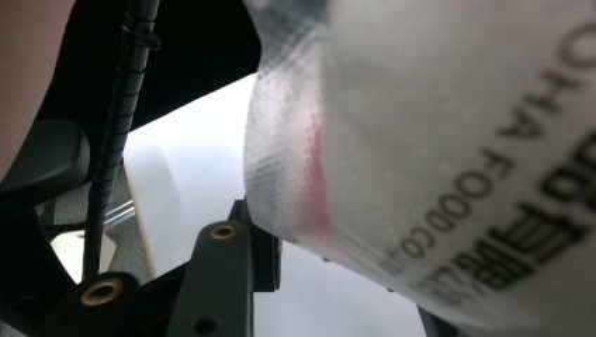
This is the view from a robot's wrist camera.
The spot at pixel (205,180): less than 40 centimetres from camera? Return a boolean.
true
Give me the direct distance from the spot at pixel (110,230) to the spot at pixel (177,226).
Looks like 1110 millimetres.
